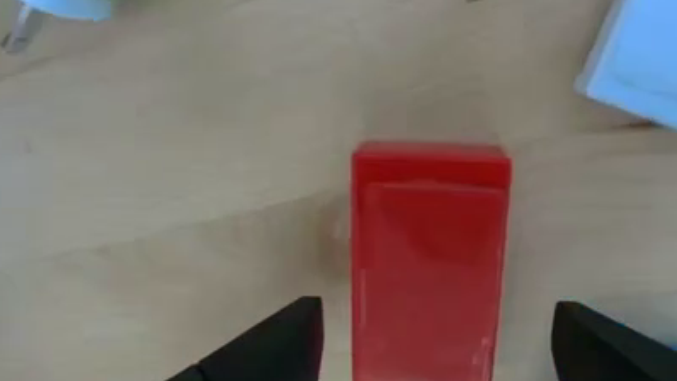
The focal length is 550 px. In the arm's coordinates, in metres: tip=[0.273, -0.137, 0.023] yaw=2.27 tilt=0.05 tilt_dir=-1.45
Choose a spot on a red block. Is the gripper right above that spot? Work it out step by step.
Red block: pixel (426, 269)
Where the gripper would land: (434, 308)
Offset right in the image ≈ -0.002 m
Offset up in the image ≈ 0.008 m
Image right, in the arm's axes = (cos(yaw), sin(yaw)) = (cos(2.27), sin(2.27)) = (-0.644, 0.765)
Image up, in the arm's axes = (-sin(yaw), cos(yaw)) = (-0.765, -0.644)
Move = offset right × image right + offset up × image up = -0.002 × (-0.644, 0.765) + 0.008 × (-0.765, -0.644) = (-0.005, -0.007) m
Target = tip + move = (0.273, -0.137) + (-0.005, -0.007) = (0.268, -0.144) m
Length of the move = √((-0.005)² + (-0.007)²) = 0.009 m
Lined up (within 0.02 m)? 0.009 < 0.02, so yes
